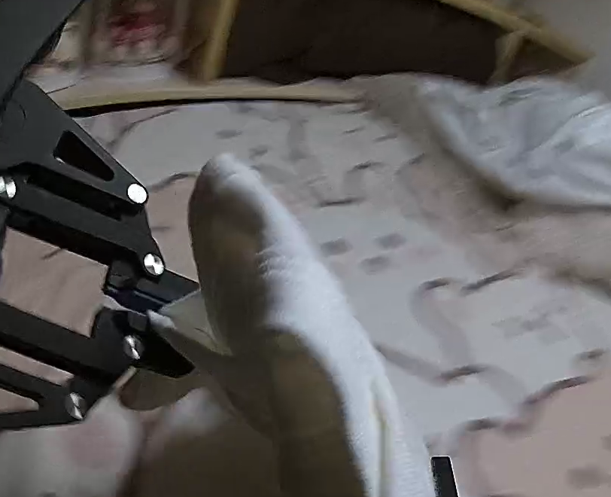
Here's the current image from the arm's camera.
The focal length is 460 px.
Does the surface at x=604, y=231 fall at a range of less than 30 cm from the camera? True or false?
false

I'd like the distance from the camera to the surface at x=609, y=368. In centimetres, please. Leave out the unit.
49.8

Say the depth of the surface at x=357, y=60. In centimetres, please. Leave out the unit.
89.3

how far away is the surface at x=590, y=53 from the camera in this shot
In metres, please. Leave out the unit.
1.133

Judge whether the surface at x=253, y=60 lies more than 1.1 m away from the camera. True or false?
false

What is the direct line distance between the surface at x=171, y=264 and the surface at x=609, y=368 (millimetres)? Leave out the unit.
546

